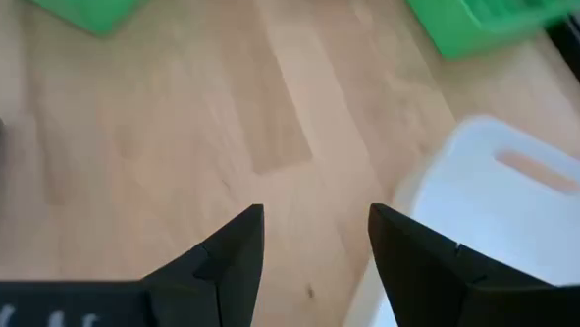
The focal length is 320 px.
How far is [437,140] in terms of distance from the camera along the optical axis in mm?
271

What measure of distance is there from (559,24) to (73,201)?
468 mm

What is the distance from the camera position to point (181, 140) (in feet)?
0.772

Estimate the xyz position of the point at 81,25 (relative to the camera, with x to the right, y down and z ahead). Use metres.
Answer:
(-0.160, -0.107, 0.241)

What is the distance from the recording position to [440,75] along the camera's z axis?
0.295 m

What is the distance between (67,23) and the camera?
252mm

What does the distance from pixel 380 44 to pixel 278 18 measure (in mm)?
97

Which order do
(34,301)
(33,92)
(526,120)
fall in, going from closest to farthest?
(34,301) < (33,92) < (526,120)

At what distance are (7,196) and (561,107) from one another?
460mm

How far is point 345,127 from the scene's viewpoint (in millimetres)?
261

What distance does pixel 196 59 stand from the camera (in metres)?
0.260

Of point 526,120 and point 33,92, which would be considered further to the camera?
point 526,120

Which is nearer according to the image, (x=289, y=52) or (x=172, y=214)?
(x=172, y=214)

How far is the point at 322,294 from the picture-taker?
0.707 feet

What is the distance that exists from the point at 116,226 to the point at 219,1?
0.681 feet

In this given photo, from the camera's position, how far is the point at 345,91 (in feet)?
0.895

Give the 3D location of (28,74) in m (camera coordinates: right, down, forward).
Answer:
(-0.195, -0.067, 0.233)

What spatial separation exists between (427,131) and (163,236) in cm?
22.3

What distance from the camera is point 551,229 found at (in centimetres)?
25.5

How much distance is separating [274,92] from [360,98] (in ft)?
0.242

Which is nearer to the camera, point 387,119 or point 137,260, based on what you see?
point 137,260

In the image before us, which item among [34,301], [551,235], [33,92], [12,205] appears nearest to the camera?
[34,301]

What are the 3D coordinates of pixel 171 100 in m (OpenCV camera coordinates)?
(-0.092, -0.048, 0.244)
